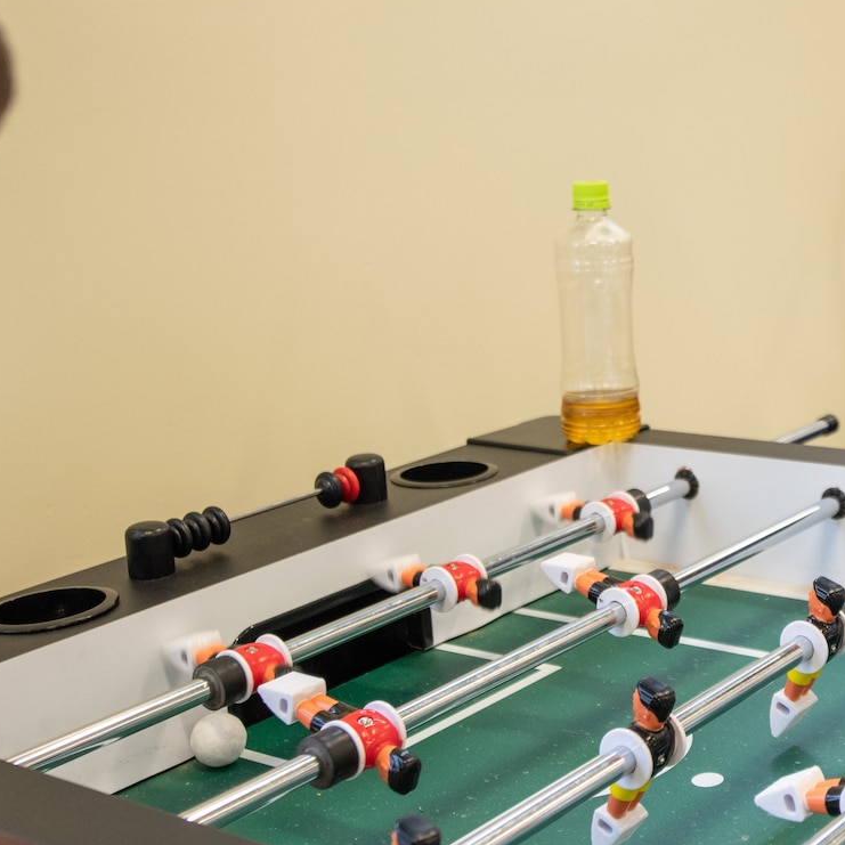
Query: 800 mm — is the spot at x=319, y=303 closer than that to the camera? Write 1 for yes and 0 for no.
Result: 0
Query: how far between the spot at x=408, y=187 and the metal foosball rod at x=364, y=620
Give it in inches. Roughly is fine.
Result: That's roughly 23 in.
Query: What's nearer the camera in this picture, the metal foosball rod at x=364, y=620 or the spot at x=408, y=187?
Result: The metal foosball rod at x=364, y=620 is nearer.
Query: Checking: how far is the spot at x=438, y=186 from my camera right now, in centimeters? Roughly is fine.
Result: About 167 cm.
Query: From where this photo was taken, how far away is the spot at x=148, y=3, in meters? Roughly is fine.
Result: The spot at x=148, y=3 sits about 1.41 m away.
